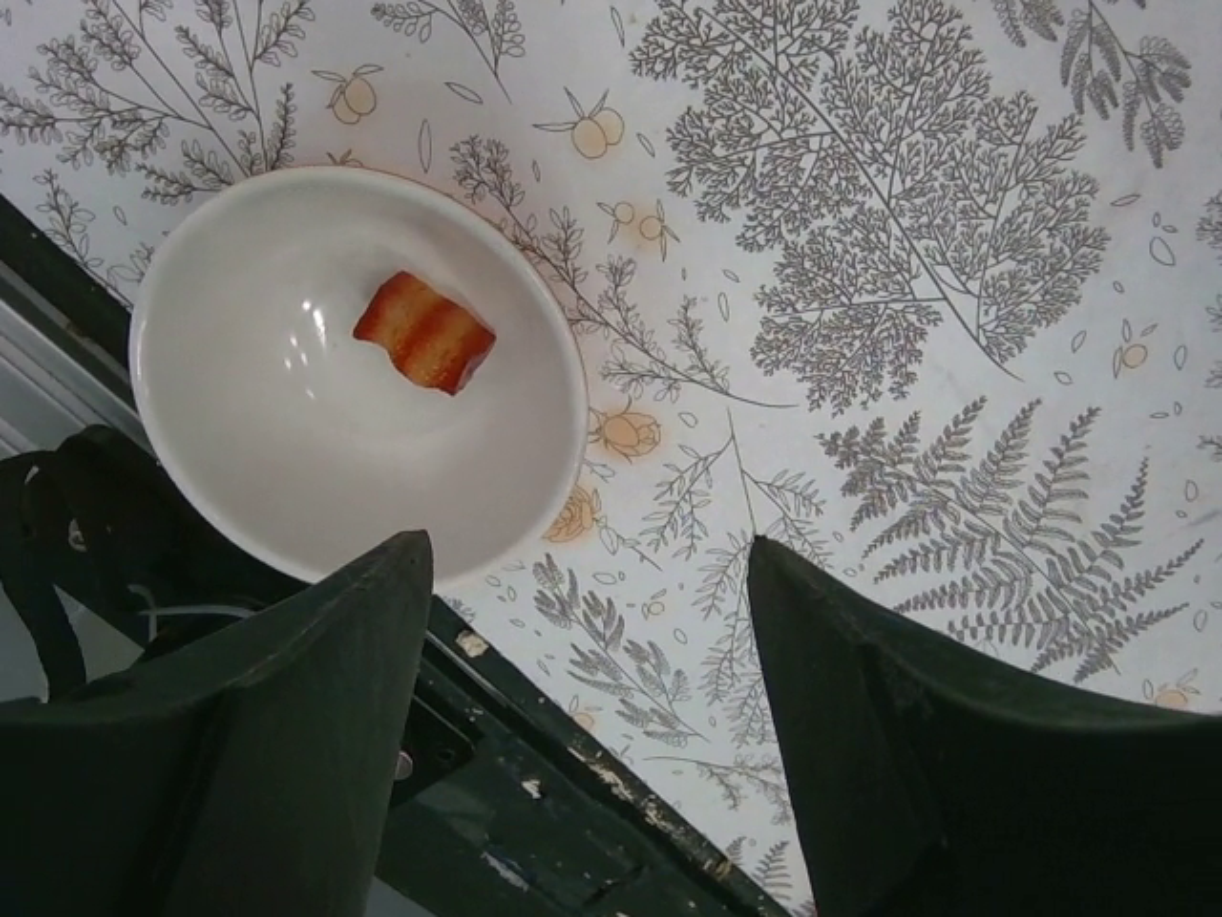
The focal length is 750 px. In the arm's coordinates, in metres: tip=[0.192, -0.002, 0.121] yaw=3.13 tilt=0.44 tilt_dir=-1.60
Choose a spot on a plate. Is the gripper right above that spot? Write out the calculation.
Plate: at (287, 425)
Going straight down, the gripper lands at: (590, 451)
Error right in the image ≈ -0.094 m
Error up in the image ≈ -0.006 m (measured parallel to the ground, though from here the point appears above the landing spot)
Image right, in the arm's axes = (cos(yaw), sin(yaw)) = (cos(3.13), sin(3.13)) = (-1.000, 0.012)
Image up, in the arm's axes = (-sin(yaw), cos(yaw)) = (-0.012, -1.000)
Move = error right · image right + error up · image up = -0.094 · (-1.000, 0.012) + (-0.006) · (-0.012, -1.000) = (0.094, 0.005) m
Goal = tip + move = (0.192, -0.002) + (0.094, 0.005) = (0.286, 0.003) m
Distance to move = √(0.094² + 0.005²) = 0.094 m
Lined up (within 0.02 m)? 0.094 ≥ 0.02, so no
